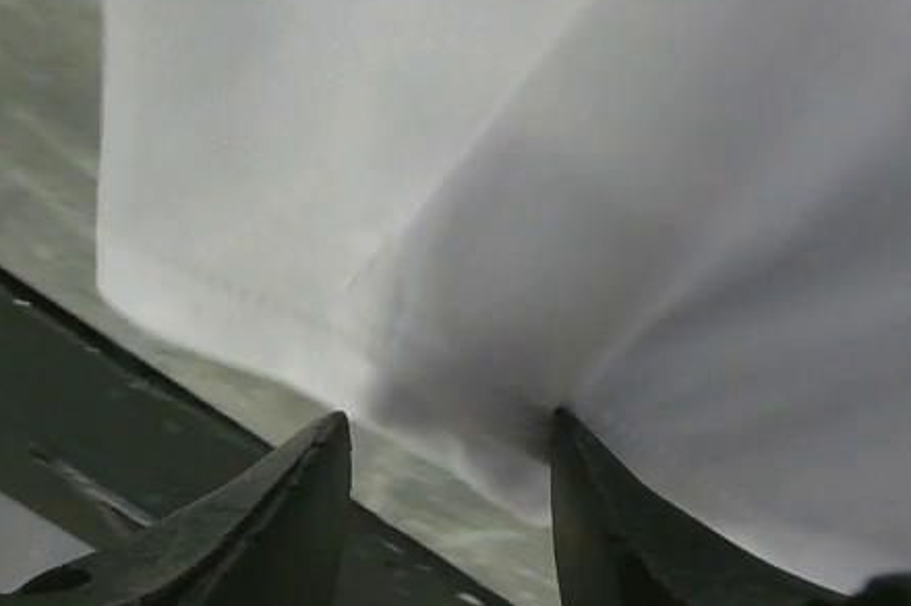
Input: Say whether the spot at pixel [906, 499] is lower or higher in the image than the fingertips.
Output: Lower.
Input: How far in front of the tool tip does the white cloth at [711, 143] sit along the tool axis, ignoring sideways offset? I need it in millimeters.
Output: Around 7 millimeters.
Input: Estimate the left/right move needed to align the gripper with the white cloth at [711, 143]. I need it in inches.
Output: Right: 1.4 inches.
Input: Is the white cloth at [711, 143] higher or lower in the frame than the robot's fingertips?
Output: Higher.
